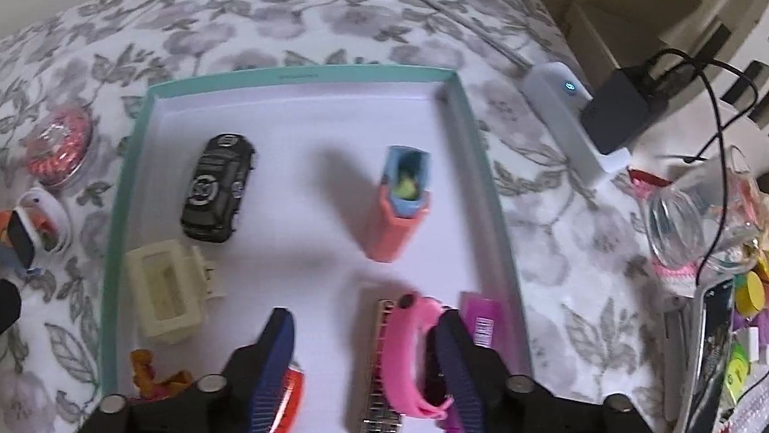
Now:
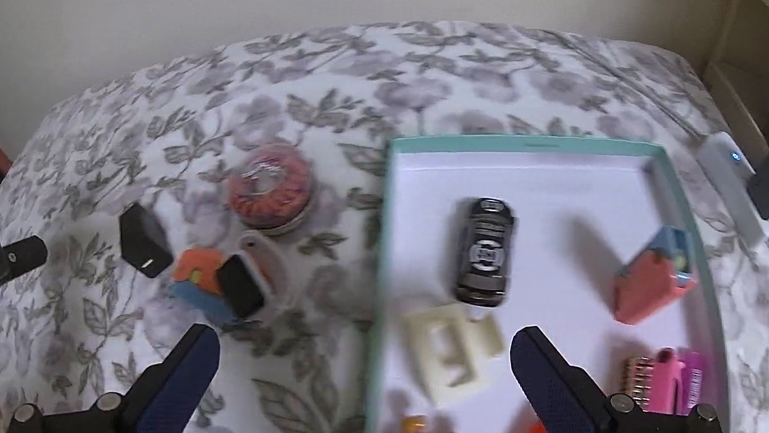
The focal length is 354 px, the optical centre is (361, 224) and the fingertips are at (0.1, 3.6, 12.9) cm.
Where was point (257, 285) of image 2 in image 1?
[29, 237]
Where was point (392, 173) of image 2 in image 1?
[146, 119]
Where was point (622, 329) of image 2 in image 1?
[373, 267]
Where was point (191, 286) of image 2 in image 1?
[1, 245]
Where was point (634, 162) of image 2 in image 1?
[422, 90]
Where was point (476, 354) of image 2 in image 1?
[186, 287]
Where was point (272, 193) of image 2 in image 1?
[57, 151]
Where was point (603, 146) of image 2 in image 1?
[376, 72]
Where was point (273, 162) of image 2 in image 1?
[59, 121]
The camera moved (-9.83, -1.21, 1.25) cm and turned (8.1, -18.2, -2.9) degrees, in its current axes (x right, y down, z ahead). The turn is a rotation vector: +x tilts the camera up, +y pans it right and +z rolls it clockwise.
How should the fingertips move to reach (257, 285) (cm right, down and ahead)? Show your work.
Match in image 1: (29, 237)
Lens distortion: too large to triangulate
Depth by eye ≈ 19.6 cm
Right of the camera ≈ -6.1 cm
Down from the camera ≈ 3.5 cm
Offset = (right, down, depth) − fingertips = (-6.1, 3.5, 19.6) − (0.1, 3.6, 12.9) = (-6.2, -0.1, 6.7) cm
Would the fingertips close on that exact spot? no
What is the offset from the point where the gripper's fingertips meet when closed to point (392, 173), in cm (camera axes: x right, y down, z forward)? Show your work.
Match in image 1: (146, 119)
Lens distortion: too large to triangulate
Depth by eye ≈ 23.7 cm
Right of the camera = (x − centre x) × depth / focal length = (392 − 361) × 23.7 / 354 = 2.1 cm
Down from the camera = (y − centre y) × depth / focal length = (173 − 224) × 23.7 / 354 = -3.4 cm
Offset = (right, down, depth) − fingertips = (2.1, -3.4, 23.7) − (0.1, 3.6, 12.9) = (2.0, -7.0, 10.8) cm
Would the fingertips close on that exact spot? no
